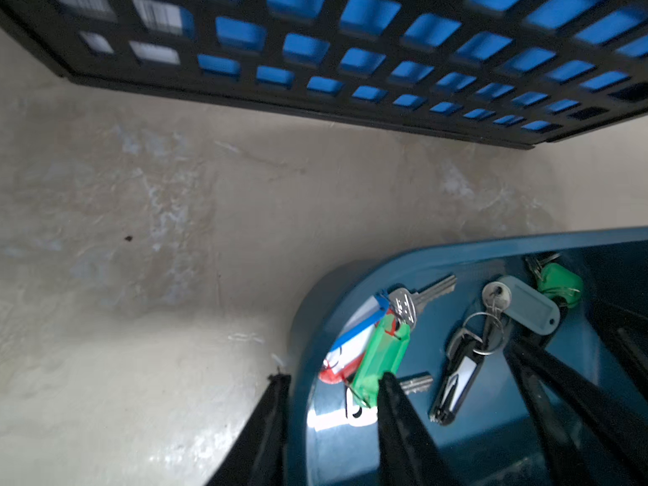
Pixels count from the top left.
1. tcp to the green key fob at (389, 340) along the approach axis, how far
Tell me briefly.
Something like 4.0 cm.
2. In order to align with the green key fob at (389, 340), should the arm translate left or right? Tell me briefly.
Right, no doubt.
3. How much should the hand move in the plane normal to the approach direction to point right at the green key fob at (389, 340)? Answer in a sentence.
Move 2.6 cm right and 2.4 cm down.
